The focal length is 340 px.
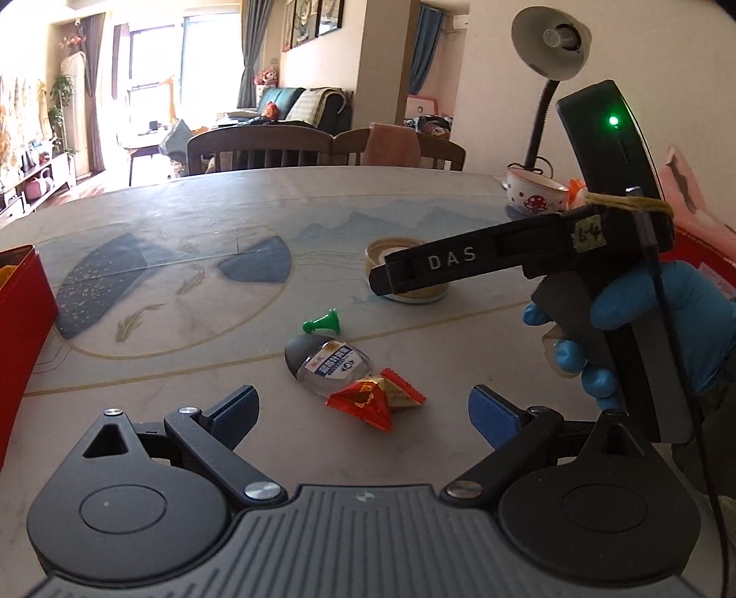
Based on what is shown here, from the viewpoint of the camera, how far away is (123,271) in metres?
0.271

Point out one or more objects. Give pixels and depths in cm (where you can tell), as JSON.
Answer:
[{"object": "desk lamp", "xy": [550, 46], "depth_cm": 39.2}, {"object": "little clear bottle", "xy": [322, 364]}, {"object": "red box", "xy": [22, 322]}, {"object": "green game pawn", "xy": [322, 320], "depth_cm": 22.8}, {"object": "table", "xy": [183, 229], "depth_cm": 34.7}, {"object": "mushroom bowl", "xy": [533, 196], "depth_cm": 48.2}]

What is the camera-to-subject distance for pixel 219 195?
0.445 meters

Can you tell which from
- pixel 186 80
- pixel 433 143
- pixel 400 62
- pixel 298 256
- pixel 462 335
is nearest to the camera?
pixel 462 335

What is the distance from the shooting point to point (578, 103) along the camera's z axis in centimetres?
10.9

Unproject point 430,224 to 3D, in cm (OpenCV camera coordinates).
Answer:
(8.2, -10.4, 42.1)

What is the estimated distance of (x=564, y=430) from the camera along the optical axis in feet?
0.273

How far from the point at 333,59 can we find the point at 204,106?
2621 mm

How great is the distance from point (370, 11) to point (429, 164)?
1347mm

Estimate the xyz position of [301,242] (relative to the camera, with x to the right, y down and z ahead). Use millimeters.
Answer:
(-65, -66, 343)

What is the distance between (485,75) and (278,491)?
4.101 feet

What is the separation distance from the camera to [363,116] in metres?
1.889

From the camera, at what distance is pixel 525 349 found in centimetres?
24.0

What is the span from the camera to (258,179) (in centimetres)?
51.5

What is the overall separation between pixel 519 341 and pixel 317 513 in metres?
0.234

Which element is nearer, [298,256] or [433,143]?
[298,256]

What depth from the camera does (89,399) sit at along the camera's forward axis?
0.156 meters

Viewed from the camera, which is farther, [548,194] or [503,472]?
[548,194]
